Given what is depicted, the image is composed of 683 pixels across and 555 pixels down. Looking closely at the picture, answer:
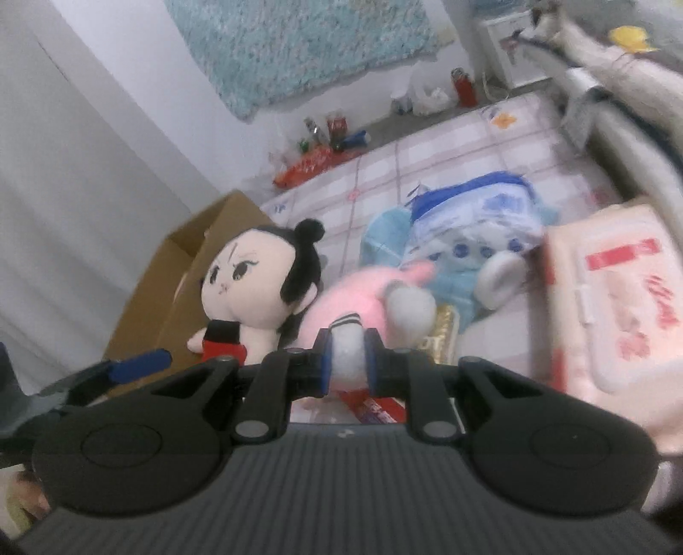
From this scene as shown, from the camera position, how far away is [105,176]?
1.198 m

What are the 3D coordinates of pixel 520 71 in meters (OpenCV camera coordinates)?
(0.852, -0.943, 1.154)

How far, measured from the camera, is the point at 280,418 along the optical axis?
62 millimetres

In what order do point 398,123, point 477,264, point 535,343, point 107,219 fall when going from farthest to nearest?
1. point 398,123
2. point 107,219
3. point 477,264
4. point 535,343

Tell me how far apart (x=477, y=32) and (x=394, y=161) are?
4.489 feet

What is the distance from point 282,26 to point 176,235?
4.692ft

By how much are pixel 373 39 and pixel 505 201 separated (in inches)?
63.61

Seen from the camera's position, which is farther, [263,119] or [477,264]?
[263,119]

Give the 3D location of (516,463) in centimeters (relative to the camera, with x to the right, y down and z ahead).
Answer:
(3.1, 3.6, 4.3)

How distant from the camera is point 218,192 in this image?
153.7 centimetres

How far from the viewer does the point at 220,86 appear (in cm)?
163.5

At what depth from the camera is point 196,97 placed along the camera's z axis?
4.914 ft

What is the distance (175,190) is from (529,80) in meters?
1.963

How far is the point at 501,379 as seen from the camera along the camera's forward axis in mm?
77

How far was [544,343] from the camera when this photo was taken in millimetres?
208

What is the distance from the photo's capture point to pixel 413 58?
1.430 meters

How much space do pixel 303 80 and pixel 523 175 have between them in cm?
166.0

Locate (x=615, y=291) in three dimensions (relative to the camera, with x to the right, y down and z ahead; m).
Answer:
(0.171, 0.017, 0.145)

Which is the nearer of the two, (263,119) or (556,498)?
(556,498)

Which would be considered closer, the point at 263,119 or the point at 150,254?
the point at 150,254

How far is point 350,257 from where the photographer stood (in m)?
0.406

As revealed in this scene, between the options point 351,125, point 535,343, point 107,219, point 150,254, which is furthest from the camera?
point 351,125

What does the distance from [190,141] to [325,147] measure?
0.760 m
